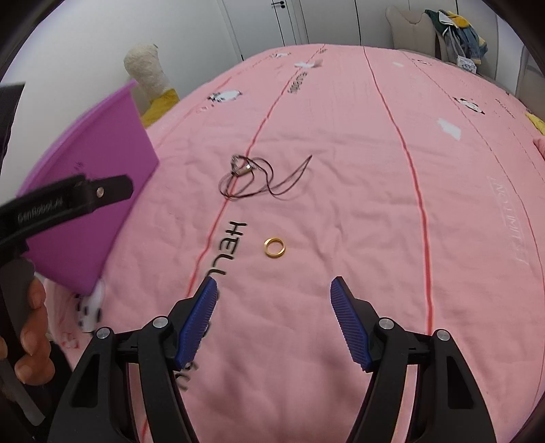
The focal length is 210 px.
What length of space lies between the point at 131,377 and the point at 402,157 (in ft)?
1.47

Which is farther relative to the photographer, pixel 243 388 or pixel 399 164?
pixel 399 164

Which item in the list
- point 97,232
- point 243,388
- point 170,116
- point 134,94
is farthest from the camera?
point 134,94

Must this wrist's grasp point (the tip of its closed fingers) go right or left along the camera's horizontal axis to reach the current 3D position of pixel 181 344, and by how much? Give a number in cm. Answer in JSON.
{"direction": "left", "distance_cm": 3.6}

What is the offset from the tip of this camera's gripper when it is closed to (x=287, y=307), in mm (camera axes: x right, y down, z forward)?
(11, 30, 49)

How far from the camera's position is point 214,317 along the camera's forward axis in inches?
7.27

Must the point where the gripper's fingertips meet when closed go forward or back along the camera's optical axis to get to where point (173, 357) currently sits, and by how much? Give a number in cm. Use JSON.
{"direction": "back", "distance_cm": 7.1}

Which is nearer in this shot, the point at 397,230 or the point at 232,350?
the point at 232,350

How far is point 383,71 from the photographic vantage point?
48.5cm

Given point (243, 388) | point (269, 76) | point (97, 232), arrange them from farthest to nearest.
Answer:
point (269, 76) → point (97, 232) → point (243, 388)

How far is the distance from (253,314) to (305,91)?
19.45 inches

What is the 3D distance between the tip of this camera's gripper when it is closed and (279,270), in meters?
0.07

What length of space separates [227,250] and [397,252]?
7.06 inches

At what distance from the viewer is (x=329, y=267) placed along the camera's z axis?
0.626 feet

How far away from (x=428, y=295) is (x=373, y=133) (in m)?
0.26

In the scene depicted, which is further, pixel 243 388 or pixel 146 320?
pixel 146 320

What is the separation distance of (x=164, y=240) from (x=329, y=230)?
206 mm

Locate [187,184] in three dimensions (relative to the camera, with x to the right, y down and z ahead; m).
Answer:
(-0.133, -0.074, 0.300)

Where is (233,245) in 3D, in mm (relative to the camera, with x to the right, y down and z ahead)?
(-44, 14, 227)

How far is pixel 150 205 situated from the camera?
293 millimetres

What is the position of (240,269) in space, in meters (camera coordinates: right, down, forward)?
(-0.033, 0.037, 0.209)

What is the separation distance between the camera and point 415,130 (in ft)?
0.92

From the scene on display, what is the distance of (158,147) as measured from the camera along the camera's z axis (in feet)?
1.30

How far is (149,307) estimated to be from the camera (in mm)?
198

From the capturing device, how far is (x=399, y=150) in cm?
25.8

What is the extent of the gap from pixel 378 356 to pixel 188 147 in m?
0.42

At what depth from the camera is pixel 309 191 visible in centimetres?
24.7
